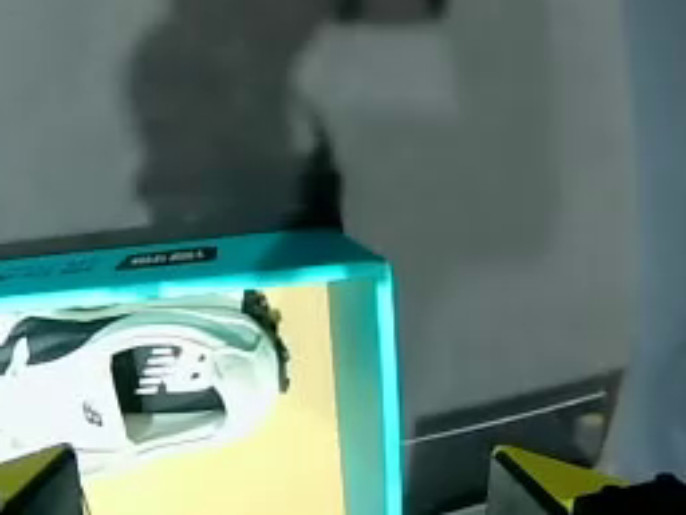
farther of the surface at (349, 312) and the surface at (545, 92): the surface at (545, 92)
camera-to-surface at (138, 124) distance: 362 millimeters
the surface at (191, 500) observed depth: 408 millimeters
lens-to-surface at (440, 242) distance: 421 millimeters
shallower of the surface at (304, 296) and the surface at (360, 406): the surface at (360, 406)
